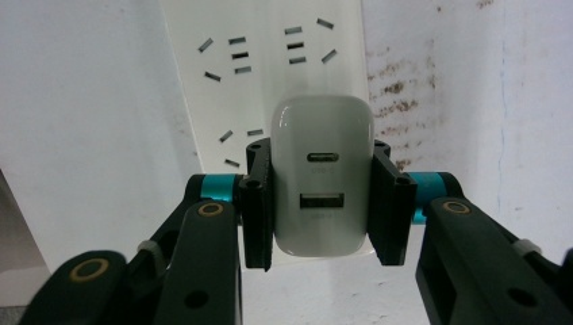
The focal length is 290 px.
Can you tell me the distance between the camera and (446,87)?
0.162 metres

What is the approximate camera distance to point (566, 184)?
17.9 centimetres

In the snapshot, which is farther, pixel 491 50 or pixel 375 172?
pixel 491 50

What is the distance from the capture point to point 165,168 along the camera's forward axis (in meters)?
0.178

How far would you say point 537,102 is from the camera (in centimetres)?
16.5

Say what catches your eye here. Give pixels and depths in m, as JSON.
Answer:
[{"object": "power strip", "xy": [270, 61], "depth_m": 0.132}, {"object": "white USB charger", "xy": [323, 176], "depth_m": 0.094}]

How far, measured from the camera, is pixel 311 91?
0.136 meters

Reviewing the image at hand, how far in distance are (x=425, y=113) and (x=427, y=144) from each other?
0.73 inches

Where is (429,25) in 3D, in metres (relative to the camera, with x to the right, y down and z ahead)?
(0.075, -0.072, 0.153)

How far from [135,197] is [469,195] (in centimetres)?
20.8

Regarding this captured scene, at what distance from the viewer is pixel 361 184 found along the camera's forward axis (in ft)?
0.313

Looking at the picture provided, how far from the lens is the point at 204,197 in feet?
0.287

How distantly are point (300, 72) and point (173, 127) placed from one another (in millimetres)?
83

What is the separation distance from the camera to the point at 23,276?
21.7 centimetres

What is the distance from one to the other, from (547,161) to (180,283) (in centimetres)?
21.5

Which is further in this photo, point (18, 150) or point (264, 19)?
point (18, 150)

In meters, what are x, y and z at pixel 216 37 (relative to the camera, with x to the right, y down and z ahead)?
(-0.031, -0.055, 0.129)

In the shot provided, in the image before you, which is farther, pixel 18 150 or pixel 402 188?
pixel 18 150
